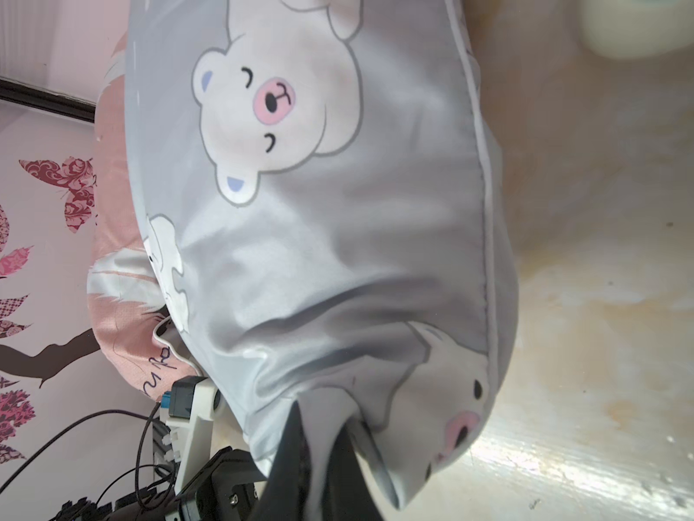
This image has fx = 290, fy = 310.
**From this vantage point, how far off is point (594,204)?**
17.5 cm.

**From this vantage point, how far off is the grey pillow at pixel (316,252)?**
9.7 cm.

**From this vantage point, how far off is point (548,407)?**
18.7 cm.

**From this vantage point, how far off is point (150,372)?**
31.7 cm.

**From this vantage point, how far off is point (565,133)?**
18.3 cm.

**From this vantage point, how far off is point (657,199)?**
16.0 cm.

